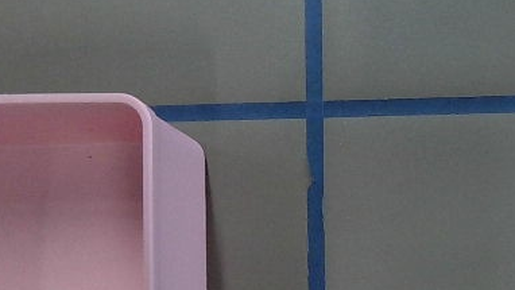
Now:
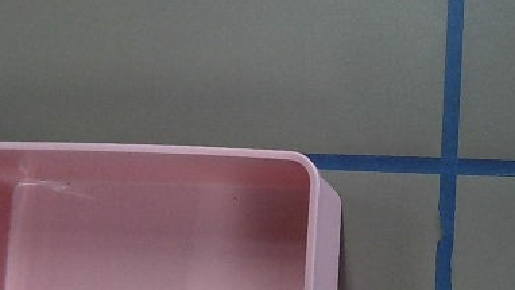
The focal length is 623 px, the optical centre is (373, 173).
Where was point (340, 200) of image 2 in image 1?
[202, 151]
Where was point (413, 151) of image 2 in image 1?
[277, 97]
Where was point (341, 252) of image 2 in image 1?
[208, 208]
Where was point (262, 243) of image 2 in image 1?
[121, 204]
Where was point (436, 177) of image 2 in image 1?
[302, 122]
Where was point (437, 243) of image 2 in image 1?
[307, 190]
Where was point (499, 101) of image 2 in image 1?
[362, 40]
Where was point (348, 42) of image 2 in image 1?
out of view
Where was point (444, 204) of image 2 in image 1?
[312, 149]
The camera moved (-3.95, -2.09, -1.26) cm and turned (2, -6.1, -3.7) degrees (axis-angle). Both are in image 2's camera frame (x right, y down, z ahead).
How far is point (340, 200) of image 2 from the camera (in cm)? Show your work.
Same point in image 1: (202, 151)
Lens distortion: small
With the camera's turn undone = (202, 151) rotated by (-2, 6.1, 3.7) degrees = (273, 164)
Parallax in x = 273 − 340 = -67 px
Pixels from centre = 273 − 373 = -100 px
Depth = (focal length × move right − pixels from centre × move ahead) ÷ parallax = (623 × (-3.95) − (-100) × (-1.26)) ÷ (-67) = (-2460.85 − 126) ÷ (-67) = -2586.85 ÷ (-67) = 38.6 cm
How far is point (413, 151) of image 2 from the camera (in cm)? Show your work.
Same point in image 1: (277, 97)
Lens distortion: small
With the camera's turn undone = (277, 97) rotated by (-2, 6.1, 3.7) degrees = (349, 116)
Parallax in x = 349 − 413 = -64 px
Pixels from centre = 349 − 373 = -24 px
Depth = (focal length × move right − pixels from centre × move ahead) ÷ parallax = (623 × (-3.95) − (-24) × (-1.26)) ÷ (-64) = (-2460.85 − 30.24) ÷ (-64) = -2491.09 ÷ (-64) = 38.9 cm
